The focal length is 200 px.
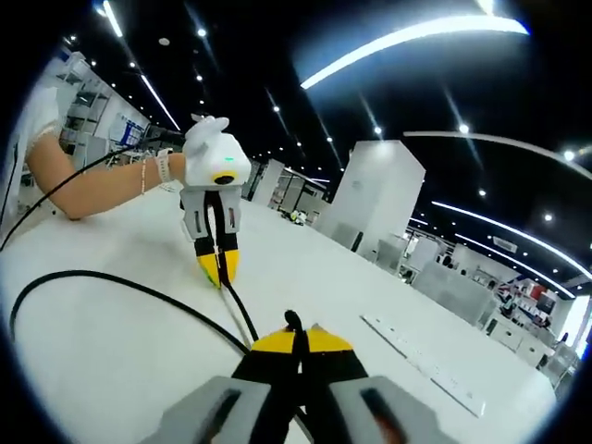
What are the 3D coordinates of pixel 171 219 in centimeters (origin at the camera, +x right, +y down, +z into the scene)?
(-30.1, -3.9, 39.2)

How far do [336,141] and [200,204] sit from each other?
453.6 cm

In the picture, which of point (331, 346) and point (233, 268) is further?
point (233, 268)

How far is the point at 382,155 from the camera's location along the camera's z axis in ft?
9.160

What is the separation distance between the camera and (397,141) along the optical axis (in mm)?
2582

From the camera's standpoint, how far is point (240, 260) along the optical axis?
358 millimetres

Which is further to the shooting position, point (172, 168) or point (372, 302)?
point (372, 302)

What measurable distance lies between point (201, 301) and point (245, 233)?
0.393 meters

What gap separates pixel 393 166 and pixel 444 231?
3520mm

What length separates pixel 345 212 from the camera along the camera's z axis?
10.545 ft

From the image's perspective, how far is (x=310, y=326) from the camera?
23.6 centimetres

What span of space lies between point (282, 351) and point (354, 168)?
3591 millimetres

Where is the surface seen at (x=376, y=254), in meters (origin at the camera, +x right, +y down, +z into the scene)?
(1.085, 0.259, 2.532)

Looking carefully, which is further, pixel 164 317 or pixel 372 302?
pixel 372 302

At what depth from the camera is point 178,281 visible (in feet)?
0.669

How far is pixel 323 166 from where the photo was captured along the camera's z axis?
5367 mm

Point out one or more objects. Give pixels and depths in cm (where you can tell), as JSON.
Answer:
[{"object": "dark ceiling", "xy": [277, 55]}, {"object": "tall white block-like column", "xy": [370, 199], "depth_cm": 283.6}]

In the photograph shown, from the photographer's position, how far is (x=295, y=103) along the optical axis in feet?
10.176
